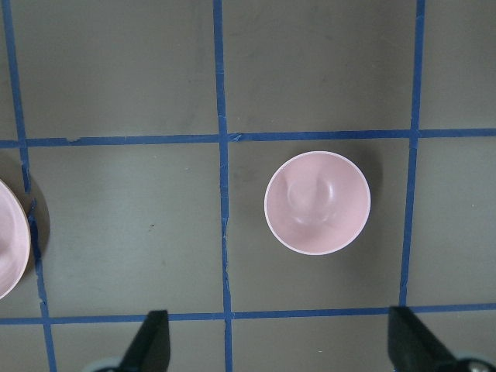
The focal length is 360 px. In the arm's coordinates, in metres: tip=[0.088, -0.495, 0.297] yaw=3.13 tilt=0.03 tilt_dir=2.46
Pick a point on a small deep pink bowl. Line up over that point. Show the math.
Small deep pink bowl: pixel (318, 194)
Where the gripper would land: (255, 204)
Offset right in the picture: about 0.079 m
Offset up in the picture: about 0.012 m
Picture right, in the arm's axes = (cos(yaw), sin(yaw)) = (cos(3.13), sin(3.13)) = (-1.000, 0.012)
Picture up, in the arm's axes = (-sin(yaw), cos(yaw)) = (-0.012, -1.000)
Move = offset right * picture right + offset up * picture up = 0.079 * (-1.000, 0.012) + 0.012 * (-0.012, -1.000) = (-0.079, -0.011) m
Target = tip + move = (0.088, -0.495) + (-0.079, -0.011) = (0.009, -0.506) m
Length of the move = sqrt((-0.079)^2 + (-0.011)^2) = 0.080 m
Lined up to begin with (within 0.02 m)? 0.080 >= 0.02, so no
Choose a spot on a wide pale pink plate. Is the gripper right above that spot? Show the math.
Wide pale pink plate: pixel (14, 228)
Where the gripper would land: (255, 204)
Offset right in the picture: about -0.301 m
Offset up in the picture: about -0.022 m
Picture right, in the arm's axes = (cos(yaw), sin(yaw)) = (cos(3.13), sin(3.13)) = (-1.000, 0.012)
Picture up, in the arm's axes = (-sin(yaw), cos(yaw)) = (-0.012, -1.000)
Move = offset right * picture right + offset up * picture up = -0.301 * (-1.000, 0.012) + (-0.022) * (-0.012, -1.000) = (0.301, 0.018) m
Target = tip + move = (0.088, -0.495) + (0.301, 0.018) = (0.389, -0.477) m
Length of the move = sqrt(0.301^2 + 0.018^2) = 0.302 m
Lined up (within 0.02 m)? 0.302 >= 0.02, so no
